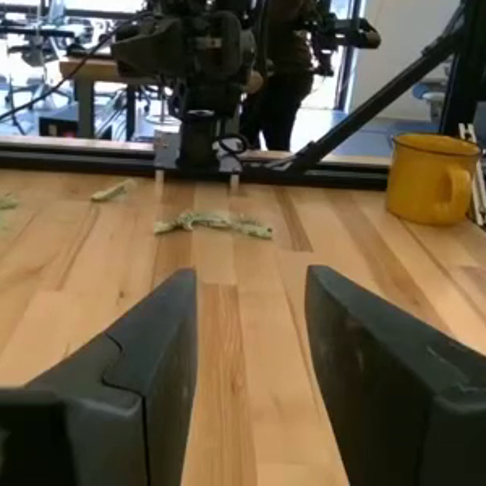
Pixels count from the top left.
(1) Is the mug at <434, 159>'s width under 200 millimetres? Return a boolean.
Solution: True
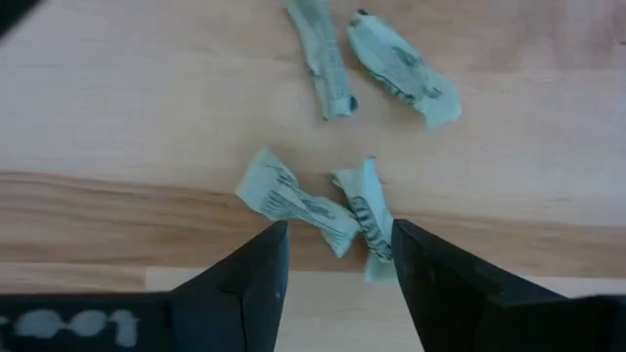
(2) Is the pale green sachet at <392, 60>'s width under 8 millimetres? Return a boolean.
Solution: False
